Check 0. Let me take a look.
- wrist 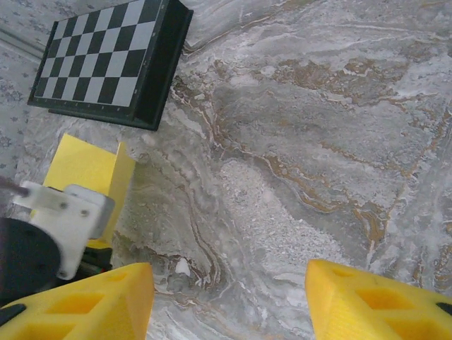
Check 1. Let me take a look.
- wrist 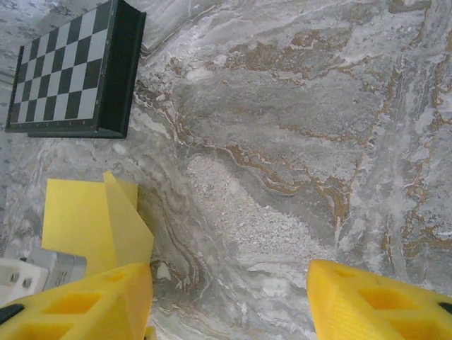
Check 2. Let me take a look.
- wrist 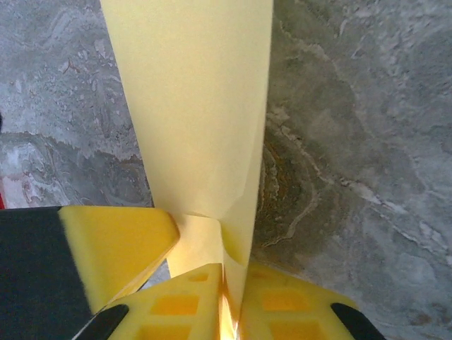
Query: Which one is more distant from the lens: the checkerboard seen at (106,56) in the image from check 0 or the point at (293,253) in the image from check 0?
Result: the checkerboard seen at (106,56) in the image from check 0
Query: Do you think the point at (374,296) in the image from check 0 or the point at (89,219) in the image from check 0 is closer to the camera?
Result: the point at (374,296) in the image from check 0
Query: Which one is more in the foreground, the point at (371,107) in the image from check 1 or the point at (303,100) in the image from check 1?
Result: the point at (371,107) in the image from check 1
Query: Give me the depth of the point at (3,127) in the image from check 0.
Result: 62.0 centimeters
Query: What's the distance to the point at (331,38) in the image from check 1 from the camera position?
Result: 22.2 centimeters
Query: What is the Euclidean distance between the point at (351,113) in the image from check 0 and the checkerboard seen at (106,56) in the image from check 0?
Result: 36.0 centimeters
